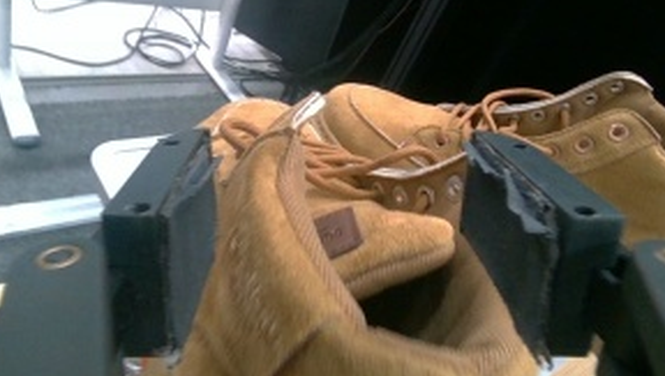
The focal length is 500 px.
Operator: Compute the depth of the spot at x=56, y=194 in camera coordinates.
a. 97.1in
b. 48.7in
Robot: b
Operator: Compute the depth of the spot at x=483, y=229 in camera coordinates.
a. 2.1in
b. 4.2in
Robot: b
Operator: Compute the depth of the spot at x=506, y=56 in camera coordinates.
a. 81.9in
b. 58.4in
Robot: b
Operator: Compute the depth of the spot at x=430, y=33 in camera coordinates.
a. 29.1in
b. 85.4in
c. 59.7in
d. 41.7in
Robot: c
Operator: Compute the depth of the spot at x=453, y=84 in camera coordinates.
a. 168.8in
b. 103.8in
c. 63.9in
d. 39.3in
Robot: c
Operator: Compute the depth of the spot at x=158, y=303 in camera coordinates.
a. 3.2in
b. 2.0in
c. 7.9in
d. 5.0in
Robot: a
